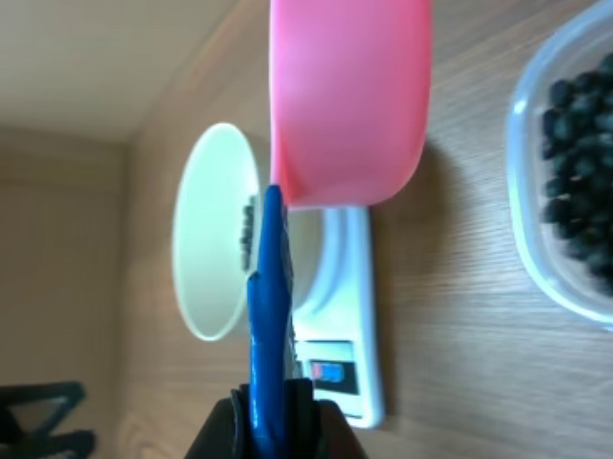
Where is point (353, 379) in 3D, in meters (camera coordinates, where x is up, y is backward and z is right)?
(-0.107, -0.387, 0.033)

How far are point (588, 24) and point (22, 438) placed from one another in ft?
1.512

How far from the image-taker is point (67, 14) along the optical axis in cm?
69.7

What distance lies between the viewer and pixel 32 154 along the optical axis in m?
1.064

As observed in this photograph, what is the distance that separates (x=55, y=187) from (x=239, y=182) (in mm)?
747

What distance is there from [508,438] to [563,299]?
137 millimetres

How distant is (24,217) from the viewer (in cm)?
104.0

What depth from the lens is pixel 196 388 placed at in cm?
70.5

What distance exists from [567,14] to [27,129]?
1.035m

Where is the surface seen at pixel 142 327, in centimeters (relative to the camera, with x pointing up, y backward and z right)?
(-17.3, -93.7, -28.8)

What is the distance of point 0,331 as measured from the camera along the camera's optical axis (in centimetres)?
99.4

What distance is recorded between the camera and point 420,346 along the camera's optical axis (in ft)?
1.189

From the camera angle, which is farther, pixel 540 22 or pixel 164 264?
pixel 164 264

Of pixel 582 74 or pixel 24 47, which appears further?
pixel 24 47

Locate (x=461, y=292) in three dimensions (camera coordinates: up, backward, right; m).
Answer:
(-0.039, -0.335, 0.094)

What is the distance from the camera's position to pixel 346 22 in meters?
0.118

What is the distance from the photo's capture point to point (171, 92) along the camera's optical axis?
880 mm

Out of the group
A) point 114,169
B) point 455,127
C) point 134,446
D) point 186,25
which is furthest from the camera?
point 114,169

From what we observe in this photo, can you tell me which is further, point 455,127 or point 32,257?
point 32,257

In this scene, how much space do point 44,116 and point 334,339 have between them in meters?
0.849

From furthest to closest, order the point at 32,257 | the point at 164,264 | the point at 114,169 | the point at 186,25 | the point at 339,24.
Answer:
1. the point at 114,169
2. the point at 32,257
3. the point at 164,264
4. the point at 186,25
5. the point at 339,24

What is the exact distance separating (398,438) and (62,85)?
31.44 inches

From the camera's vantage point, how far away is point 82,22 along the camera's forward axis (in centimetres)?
71.5
